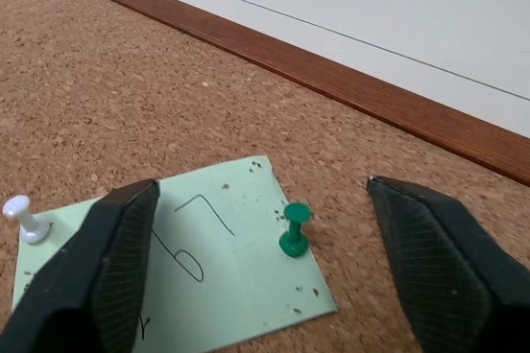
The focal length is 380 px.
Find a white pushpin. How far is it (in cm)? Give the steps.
Pixel: (34, 230)
Endpoints: (9, 199), (42, 239)
Span in the image = √((42 − 9)² + (239 − 199)²) = 52 px
Physical span ≈ 1.4 cm
Distance = focal length × physical span ÷ span in the image = 380 × 1.4 ÷ 52 = 10.2 cm
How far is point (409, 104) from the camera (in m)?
0.13
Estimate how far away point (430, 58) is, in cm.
16.9
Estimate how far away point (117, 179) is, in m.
0.12
